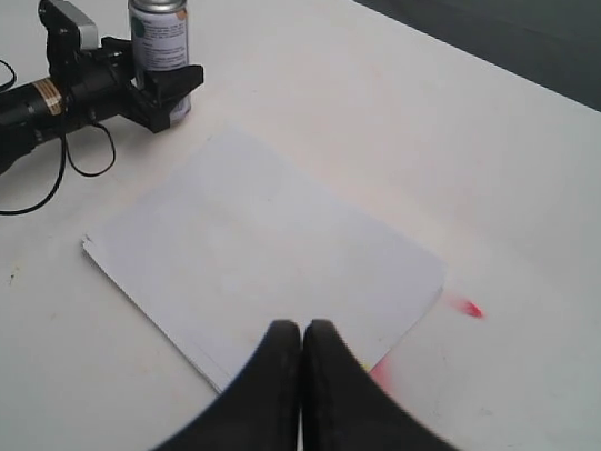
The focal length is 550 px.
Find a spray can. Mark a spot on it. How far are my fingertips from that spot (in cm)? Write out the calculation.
Where the fingertips would meet: at (300, 388), depth ~ 12.0 cm
Spray can: at (157, 12), depth ~ 53.8 cm
Ahead = object depth - fingertip depth = 53.8 - 12.0 = 41.8 cm
Right of the fingertips ~ -13.4 cm
Down from the fingertips ~ -25.1 cm
Distance = sqrt(ahead**2 + right**2 + down**2) = sqrt(41.8**2 + (-13.4)**2 + (-25.1)**2) = 50.6 cm
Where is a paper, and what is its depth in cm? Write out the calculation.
Pixel: (241, 243)
Edge pixels: (180, 349), (336, 199)
Size in the image = sqrt((336 - 180)**2 + (349 - 199)**2) = 216 px
Real size ~ 22.3 cm
Distance from the camera = focal length * real size / size in the image = 550 * 22.3 / 216 = 56.8 cm
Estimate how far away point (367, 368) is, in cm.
48.0
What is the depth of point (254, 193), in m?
0.60
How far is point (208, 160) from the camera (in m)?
0.64
